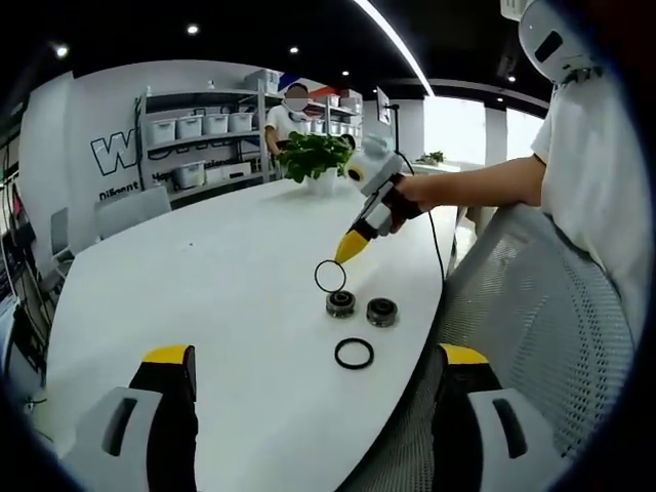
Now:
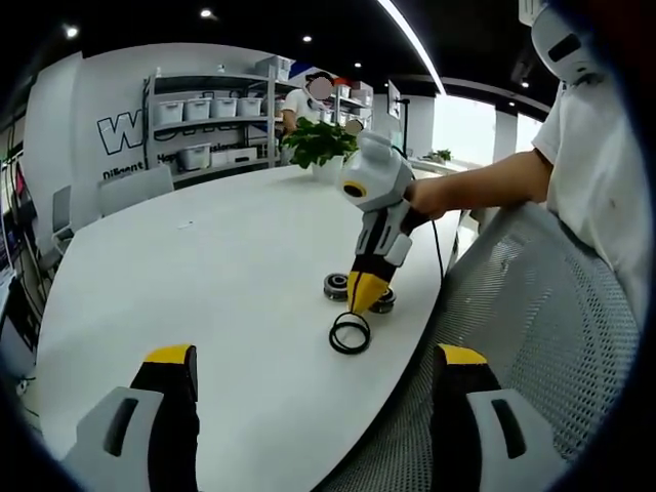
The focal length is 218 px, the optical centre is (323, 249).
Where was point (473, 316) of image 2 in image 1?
[473, 323]
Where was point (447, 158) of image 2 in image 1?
[440, 159]
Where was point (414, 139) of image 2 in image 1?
[406, 144]
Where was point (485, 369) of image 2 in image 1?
on the gripper
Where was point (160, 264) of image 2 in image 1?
[162, 288]
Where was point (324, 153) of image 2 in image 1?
[318, 166]
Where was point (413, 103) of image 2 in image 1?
[403, 107]
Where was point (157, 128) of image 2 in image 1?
[150, 147]
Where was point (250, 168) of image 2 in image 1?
[245, 184]
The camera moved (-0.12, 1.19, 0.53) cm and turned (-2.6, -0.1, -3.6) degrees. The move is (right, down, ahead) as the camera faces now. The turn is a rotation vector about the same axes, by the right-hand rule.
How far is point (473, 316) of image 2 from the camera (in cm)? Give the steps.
Match in image 1: (473, 323)
Lens distortion: too large to triangulate
Depth by eye ≈ 21.0 cm
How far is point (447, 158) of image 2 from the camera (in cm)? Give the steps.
Match in image 1: (440, 159)
Lens distortion: too large to triangulate
Depth by eye ≈ 383.7 cm
